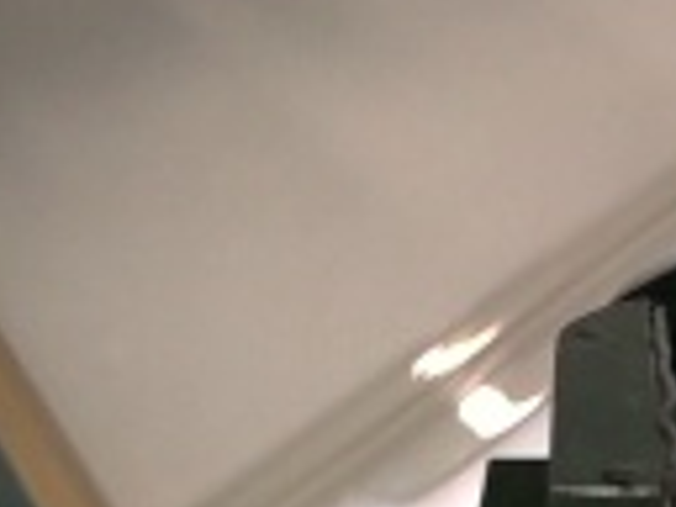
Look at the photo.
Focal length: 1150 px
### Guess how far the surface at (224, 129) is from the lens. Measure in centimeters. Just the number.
22.1

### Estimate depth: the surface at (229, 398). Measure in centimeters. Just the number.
18.0

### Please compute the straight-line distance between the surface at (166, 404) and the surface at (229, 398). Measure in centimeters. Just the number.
1.0

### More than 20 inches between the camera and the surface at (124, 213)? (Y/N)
N.

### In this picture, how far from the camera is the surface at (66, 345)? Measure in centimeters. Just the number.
19.7

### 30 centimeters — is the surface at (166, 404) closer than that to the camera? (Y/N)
Y.

